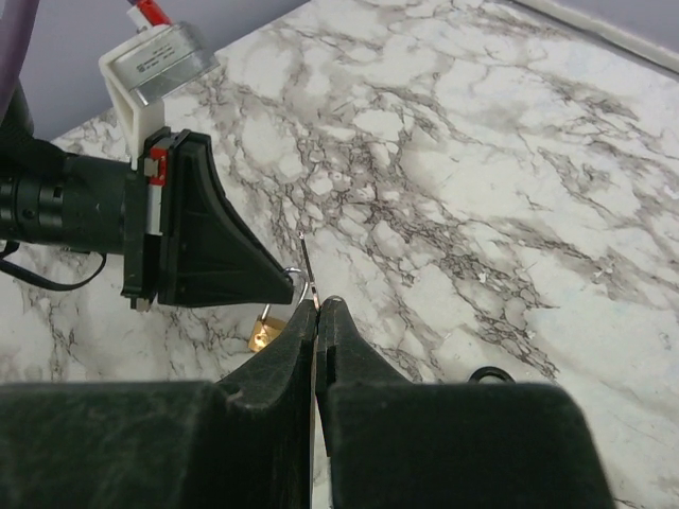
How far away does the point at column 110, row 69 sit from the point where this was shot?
7.6 inches
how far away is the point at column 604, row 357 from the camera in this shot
11.2 inches
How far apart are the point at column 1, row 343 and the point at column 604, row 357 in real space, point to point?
19.0 inches
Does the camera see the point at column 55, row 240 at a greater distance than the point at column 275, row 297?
nope
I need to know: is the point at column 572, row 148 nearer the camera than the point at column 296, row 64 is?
yep
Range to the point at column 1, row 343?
14.1 inches
